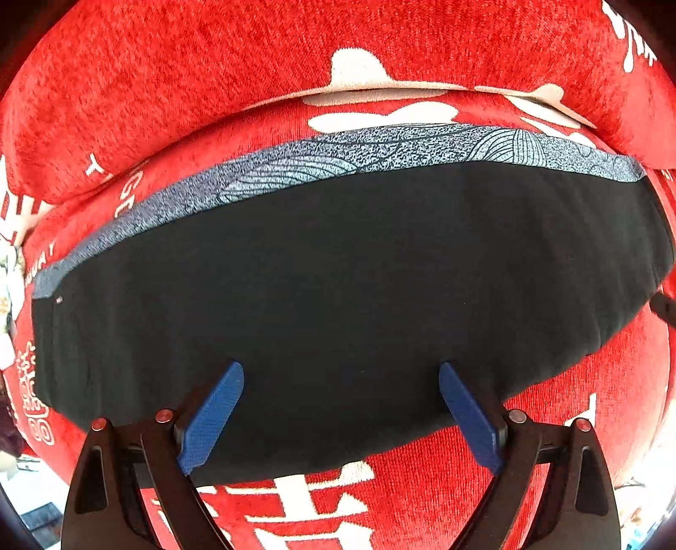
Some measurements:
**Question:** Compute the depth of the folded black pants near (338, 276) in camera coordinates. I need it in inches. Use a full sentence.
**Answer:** Seen from the camera, the folded black pants near (338, 276) lies at a depth of 5.3 inches.

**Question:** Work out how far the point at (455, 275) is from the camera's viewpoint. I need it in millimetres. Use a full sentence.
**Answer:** Measured from the camera, the point at (455, 275) is 128 millimetres away.

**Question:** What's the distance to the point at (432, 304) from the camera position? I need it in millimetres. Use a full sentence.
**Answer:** Looking through the camera, the point at (432, 304) is about 126 millimetres away.

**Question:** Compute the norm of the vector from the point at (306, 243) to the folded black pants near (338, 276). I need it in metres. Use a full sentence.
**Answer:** The straight-line distance between the point at (306, 243) and the folded black pants near (338, 276) is 0.026 metres.

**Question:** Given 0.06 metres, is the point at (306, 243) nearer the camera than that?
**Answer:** No

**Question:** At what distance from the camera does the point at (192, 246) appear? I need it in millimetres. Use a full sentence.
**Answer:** In this image, the depth of the point at (192, 246) is roughly 152 millimetres.

